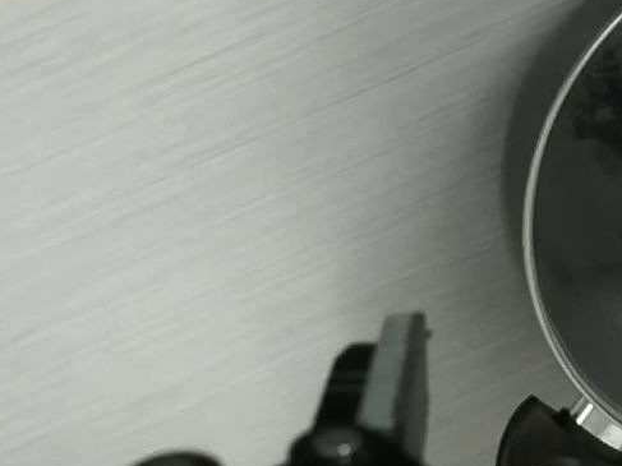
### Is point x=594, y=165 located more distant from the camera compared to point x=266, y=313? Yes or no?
No.

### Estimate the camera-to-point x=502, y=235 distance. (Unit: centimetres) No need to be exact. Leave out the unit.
52

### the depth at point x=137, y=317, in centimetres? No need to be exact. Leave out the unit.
55

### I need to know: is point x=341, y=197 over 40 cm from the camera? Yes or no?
Yes.

